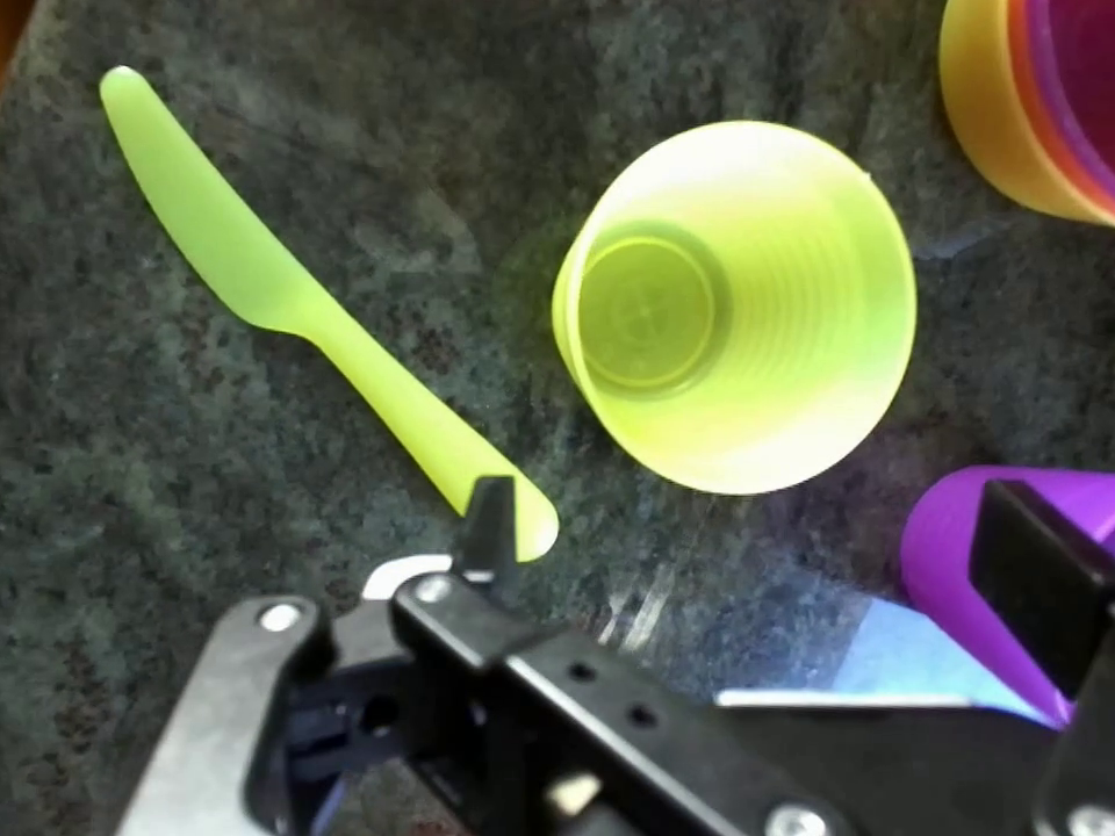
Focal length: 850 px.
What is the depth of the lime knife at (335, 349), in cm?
22.9
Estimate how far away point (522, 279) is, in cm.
24.9
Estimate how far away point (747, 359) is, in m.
0.24
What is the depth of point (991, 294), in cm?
28.1
